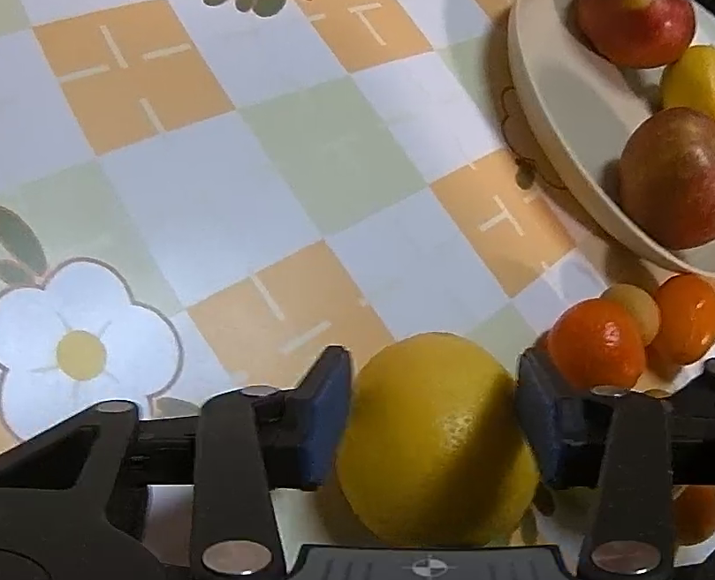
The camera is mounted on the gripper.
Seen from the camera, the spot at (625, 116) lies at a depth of 33.8 cm.
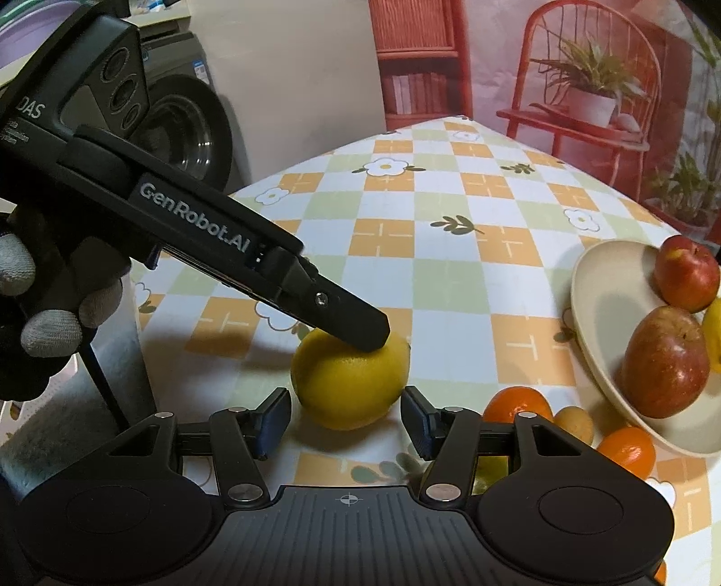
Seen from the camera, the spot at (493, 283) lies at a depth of 23.6 cm.
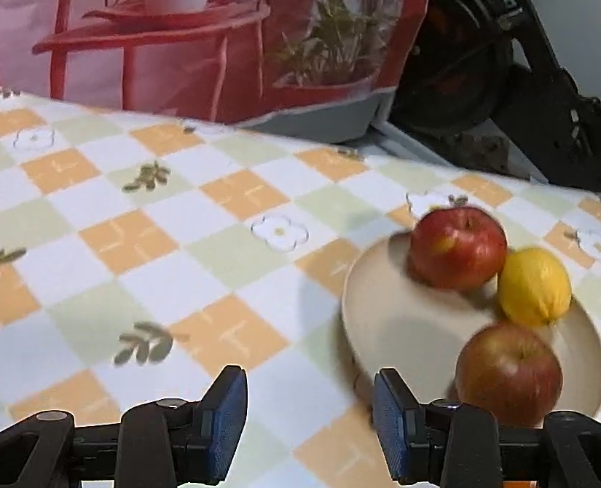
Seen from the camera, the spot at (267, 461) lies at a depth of 27.2 cm.
